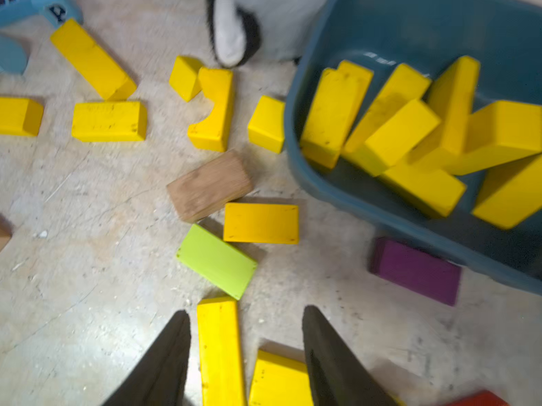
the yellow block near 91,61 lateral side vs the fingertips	Left
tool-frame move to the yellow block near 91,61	Left by 14.5 cm, up by 9.7 cm and forward by 18.2 cm
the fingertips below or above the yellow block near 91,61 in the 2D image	Below
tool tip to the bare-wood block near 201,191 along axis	9.5 cm
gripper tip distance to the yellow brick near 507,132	19.1 cm
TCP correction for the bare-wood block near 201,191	Left by 3.3 cm and up by 1.3 cm
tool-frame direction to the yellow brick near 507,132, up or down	Up
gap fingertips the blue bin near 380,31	23.7 cm
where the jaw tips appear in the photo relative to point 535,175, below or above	Below
